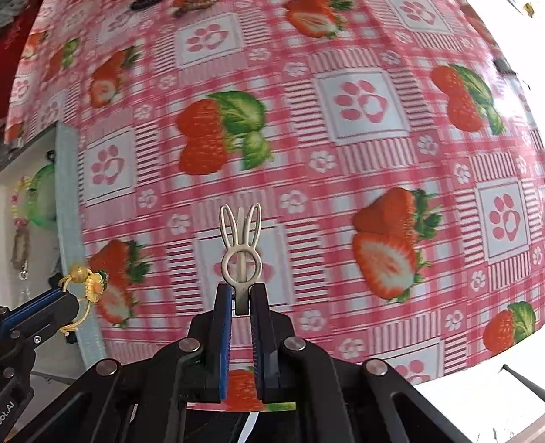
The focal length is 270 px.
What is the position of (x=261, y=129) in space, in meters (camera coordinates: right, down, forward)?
(-0.008, -0.077, 0.217)

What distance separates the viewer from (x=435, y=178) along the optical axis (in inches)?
7.66

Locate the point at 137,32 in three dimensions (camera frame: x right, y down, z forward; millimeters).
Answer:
(-165, -250, 252)

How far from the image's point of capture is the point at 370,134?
204 mm

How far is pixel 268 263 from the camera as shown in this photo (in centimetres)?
20.6

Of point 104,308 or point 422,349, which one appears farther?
point 104,308

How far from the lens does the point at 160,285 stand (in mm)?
216

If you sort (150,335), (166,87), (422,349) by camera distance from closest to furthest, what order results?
(422,349) < (150,335) < (166,87)

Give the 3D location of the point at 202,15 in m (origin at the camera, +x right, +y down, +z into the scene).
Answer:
(-0.074, -0.246, 0.240)

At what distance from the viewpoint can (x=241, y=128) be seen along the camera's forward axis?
8.63 inches

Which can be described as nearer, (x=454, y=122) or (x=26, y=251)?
(x=454, y=122)

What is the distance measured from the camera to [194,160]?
222 millimetres

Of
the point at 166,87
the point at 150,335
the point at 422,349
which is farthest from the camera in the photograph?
the point at 166,87

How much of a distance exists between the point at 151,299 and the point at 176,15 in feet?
1.06

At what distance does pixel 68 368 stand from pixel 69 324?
0.18 m

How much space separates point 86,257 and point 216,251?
14.8 centimetres

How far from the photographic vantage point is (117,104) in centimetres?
24.1

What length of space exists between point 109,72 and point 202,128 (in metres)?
0.17

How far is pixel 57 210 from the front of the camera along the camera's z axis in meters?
0.20

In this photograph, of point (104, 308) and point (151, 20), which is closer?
point (104, 308)

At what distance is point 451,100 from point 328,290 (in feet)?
0.70

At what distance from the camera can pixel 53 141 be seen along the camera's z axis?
23.6cm

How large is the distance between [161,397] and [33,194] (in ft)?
1.12
